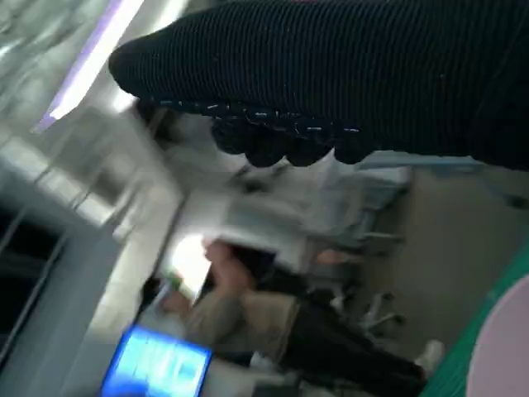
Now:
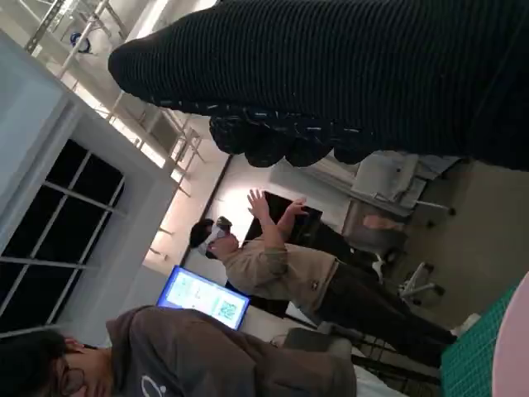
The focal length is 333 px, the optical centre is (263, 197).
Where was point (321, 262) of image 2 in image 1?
[282, 306]
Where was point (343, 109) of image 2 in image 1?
on the gripper
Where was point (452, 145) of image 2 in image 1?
on the gripper
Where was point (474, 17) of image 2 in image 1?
on the gripper
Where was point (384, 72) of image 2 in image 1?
on the gripper
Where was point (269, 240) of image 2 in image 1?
[224, 291]
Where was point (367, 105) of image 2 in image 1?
on the gripper
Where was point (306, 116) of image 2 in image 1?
on the gripper
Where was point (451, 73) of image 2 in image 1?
on the gripper
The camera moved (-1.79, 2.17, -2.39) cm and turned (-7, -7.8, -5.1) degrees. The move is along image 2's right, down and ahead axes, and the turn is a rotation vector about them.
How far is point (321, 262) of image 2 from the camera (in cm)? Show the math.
Match in image 1: (282, 306)
Lens distortion: small
Without the rotation = (282, 306) rotated by (7, 7.8, 5.1) degrees = (319, 267)
Disparity in y = 267 - 262 = 5 px, too small to triangulate
Estimated depth ≈ 136.5 cm
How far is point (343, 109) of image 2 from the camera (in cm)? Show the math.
Match in image 1: it moves with the camera, so can't triangulate
Estimated depth ≈ 7.3 cm
